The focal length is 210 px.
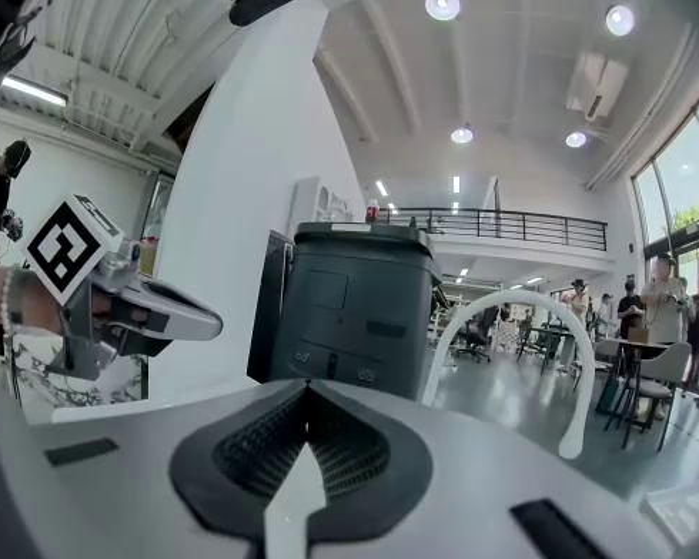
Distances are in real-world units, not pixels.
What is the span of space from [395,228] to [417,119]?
5624 mm

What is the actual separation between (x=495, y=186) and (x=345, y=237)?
6083 mm

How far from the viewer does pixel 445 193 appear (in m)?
5.562

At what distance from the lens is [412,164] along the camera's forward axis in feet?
17.745

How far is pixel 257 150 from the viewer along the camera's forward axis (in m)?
0.532

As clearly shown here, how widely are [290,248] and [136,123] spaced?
10.268 ft

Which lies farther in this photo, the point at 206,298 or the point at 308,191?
the point at 308,191

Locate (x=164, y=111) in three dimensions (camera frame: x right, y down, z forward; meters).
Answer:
(-1.848, -1.801, 1.391)

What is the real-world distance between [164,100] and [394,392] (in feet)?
9.556

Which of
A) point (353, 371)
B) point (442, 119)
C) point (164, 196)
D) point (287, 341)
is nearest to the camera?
point (353, 371)

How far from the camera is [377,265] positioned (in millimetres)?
705

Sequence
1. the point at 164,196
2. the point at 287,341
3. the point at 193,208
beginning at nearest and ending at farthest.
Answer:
the point at 193,208 < the point at 287,341 < the point at 164,196

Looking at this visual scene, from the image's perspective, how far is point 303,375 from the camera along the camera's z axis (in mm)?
708

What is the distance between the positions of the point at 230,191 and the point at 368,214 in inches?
28.44

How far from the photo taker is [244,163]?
1.651ft

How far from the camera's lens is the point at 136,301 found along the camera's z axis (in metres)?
0.124

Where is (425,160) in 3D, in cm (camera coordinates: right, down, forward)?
(207.9, -309.2, 522.9)

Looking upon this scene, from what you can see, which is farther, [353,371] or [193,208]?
[353,371]

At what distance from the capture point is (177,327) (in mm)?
155

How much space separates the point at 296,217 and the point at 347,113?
4.247 metres

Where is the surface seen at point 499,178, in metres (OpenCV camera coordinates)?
(3.909, -2.506, 4.803)

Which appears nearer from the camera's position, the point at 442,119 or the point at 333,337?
the point at 333,337

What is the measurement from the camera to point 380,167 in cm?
565.6
